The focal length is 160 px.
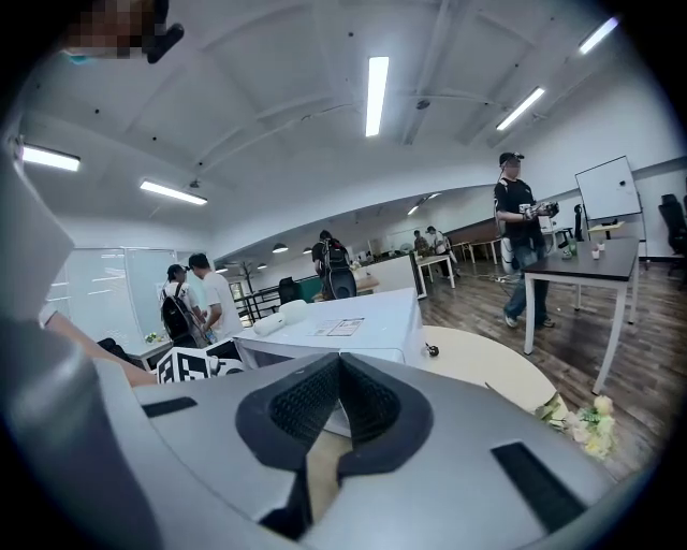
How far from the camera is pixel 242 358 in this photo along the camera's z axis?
37.3 cm

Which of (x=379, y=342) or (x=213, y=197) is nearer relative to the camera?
(x=379, y=342)

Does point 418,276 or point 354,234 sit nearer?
point 418,276

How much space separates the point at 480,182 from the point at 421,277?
9.366 ft

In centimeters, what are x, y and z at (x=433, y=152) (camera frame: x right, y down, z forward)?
(217.3, -285.0, 296.3)

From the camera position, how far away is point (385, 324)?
242mm

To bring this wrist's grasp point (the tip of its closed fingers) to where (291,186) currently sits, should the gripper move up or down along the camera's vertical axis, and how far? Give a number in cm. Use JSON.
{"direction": "up", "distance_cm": 202.8}

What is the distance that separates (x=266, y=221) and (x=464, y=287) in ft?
15.794

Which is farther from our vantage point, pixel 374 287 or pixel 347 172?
pixel 347 172

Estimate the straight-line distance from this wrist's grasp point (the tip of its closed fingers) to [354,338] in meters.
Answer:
0.124

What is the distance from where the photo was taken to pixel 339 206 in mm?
3291

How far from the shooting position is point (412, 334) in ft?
0.805

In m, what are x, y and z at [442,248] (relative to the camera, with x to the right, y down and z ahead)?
(2.769, -0.669, 3.933)

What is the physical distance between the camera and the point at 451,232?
451.5cm

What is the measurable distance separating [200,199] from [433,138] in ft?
17.129

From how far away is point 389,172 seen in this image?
10.250ft

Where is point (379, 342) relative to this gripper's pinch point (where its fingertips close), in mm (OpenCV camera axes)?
(57, 35, 88)

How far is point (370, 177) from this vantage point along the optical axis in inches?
124.87

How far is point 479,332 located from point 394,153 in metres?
3.779

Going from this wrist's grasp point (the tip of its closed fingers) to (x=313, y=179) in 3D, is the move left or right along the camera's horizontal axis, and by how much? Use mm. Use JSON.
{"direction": "left", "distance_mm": 581}

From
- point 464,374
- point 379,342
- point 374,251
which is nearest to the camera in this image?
point 379,342

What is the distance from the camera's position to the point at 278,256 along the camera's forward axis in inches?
193.74

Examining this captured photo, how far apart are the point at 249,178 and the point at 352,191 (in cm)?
258.2

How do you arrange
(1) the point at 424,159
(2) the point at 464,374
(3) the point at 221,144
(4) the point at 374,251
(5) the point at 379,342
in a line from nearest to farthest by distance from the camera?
(5) the point at 379,342 → (2) the point at 464,374 → (3) the point at 221,144 → (1) the point at 424,159 → (4) the point at 374,251

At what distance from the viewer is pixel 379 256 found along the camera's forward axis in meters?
4.761

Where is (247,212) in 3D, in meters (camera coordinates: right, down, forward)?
(-2.273, -1.497, 3.502)

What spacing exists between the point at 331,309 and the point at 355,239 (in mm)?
4636
